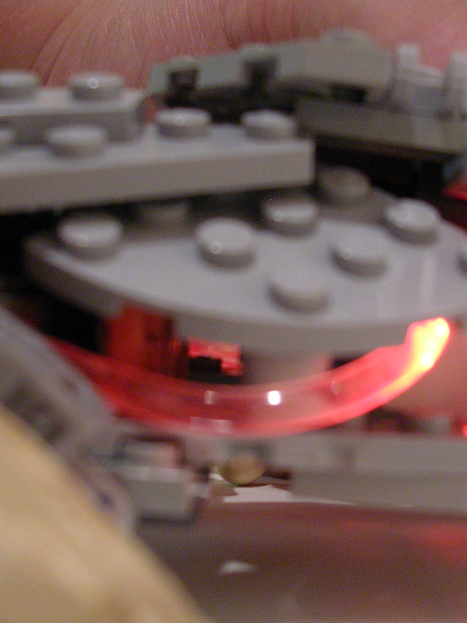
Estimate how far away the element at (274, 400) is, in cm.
7.3
